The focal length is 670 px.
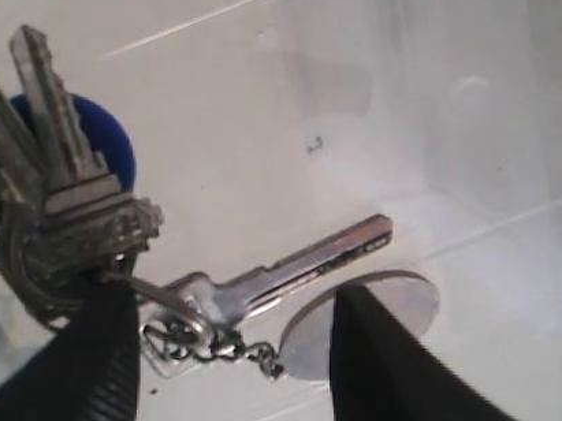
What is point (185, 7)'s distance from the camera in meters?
0.257

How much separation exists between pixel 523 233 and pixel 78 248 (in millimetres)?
299

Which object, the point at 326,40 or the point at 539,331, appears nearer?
the point at 326,40

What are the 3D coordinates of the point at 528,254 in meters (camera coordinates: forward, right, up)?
(0.376, 0.132, -0.023)

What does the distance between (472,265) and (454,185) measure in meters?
0.050

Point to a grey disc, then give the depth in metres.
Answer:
[409,304], 0.357 metres

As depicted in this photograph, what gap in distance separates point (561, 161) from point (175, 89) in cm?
20.9

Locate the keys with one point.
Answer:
(69, 207)

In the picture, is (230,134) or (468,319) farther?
(468,319)

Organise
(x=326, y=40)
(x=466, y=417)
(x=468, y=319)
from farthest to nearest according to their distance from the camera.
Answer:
1. (x=468, y=319)
2. (x=326, y=40)
3. (x=466, y=417)

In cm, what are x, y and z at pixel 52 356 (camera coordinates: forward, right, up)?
(9.0, -3.0, -1.9)

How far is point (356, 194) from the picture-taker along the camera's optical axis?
32.1cm

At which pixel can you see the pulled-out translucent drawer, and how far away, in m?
(423, 43), 0.302 m

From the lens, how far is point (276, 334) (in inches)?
13.17

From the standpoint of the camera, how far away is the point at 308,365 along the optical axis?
0.348 m

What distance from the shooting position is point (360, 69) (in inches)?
11.65

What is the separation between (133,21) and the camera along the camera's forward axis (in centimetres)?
25.2

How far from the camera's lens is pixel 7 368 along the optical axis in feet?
0.944

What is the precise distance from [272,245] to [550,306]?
0.587ft

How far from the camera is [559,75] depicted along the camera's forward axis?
337mm
